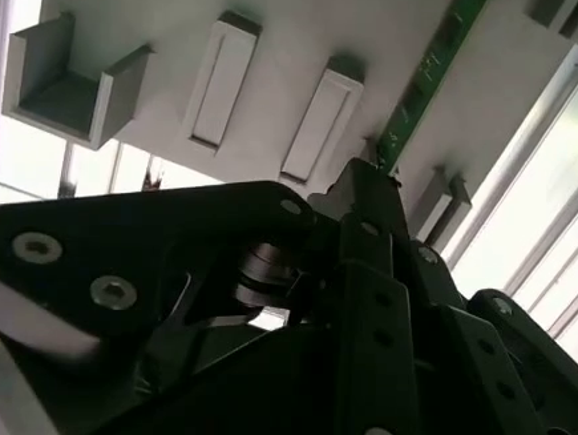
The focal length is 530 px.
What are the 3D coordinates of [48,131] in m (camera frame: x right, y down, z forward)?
(-0.093, -0.034, 0.212)

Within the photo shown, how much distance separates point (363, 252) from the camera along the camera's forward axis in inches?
4.56

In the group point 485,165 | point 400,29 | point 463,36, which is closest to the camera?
point 463,36

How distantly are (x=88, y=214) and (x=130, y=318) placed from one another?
0.023 metres

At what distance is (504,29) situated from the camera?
0.681 ft

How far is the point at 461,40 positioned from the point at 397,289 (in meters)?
0.129

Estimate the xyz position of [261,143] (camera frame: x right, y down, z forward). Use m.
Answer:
(-0.012, -0.034, 0.244)

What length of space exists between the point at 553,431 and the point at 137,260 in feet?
0.270

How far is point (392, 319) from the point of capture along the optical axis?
0.090 metres

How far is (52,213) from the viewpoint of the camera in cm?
8.4

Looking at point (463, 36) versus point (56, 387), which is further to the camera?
point (463, 36)

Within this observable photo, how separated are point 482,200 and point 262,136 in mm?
113

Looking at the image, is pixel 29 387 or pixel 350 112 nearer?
pixel 29 387

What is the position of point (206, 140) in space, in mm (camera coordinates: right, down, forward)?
(-36, -34, 238)

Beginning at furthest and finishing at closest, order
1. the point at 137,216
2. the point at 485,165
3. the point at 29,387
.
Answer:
the point at 485,165 > the point at 137,216 > the point at 29,387

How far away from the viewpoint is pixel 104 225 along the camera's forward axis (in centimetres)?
8.7

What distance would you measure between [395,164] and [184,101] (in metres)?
0.098

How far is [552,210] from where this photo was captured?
25.5 cm

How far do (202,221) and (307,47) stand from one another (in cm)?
14.3

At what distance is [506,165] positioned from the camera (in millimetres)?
245

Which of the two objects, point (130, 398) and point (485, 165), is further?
point (485, 165)

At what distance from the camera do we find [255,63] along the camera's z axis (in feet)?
0.741

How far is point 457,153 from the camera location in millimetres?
238
